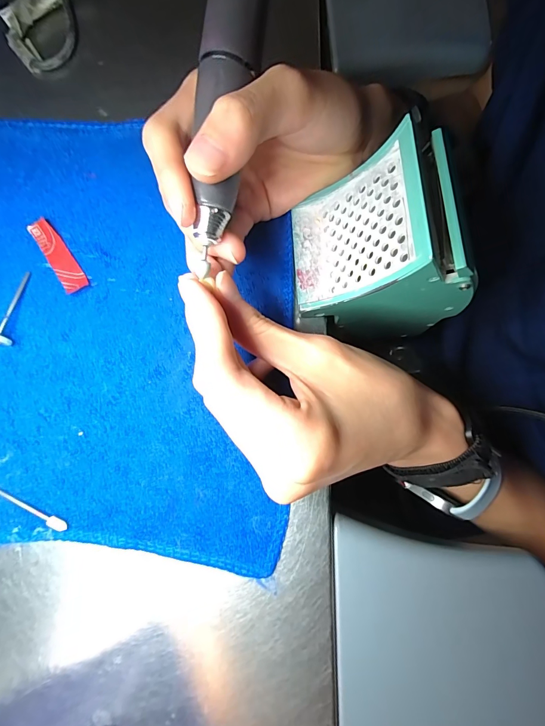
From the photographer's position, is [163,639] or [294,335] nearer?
[294,335]

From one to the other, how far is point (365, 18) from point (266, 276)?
228mm

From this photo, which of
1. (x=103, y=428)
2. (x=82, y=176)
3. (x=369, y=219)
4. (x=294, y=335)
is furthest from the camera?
(x=82, y=176)

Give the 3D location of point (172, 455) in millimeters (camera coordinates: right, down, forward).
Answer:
(-57, 52, 211)

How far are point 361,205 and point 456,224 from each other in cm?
5.6

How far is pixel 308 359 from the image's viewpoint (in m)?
0.165

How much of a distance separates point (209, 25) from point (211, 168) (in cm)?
6.7

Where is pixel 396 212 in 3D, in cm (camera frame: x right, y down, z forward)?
(6.5, -7.8, 17.7)

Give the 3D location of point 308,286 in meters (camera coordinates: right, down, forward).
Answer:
(0.023, -0.048, 0.217)

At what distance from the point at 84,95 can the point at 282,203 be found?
0.167m

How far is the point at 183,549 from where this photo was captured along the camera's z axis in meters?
0.202

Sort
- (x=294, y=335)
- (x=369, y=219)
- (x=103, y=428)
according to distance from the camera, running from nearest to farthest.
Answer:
(x=294, y=335), (x=369, y=219), (x=103, y=428)

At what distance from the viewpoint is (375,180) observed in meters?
0.189

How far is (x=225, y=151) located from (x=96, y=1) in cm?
28.3

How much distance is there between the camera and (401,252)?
0.570 ft

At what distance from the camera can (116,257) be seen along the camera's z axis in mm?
231

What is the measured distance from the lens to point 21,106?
0.832 ft

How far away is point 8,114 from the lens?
0.834 feet

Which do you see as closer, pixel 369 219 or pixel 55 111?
pixel 369 219

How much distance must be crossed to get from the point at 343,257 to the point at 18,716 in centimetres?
29.6

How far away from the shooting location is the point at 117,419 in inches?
8.51

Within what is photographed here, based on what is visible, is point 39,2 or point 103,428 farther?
point 39,2

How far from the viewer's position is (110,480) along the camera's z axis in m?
0.211
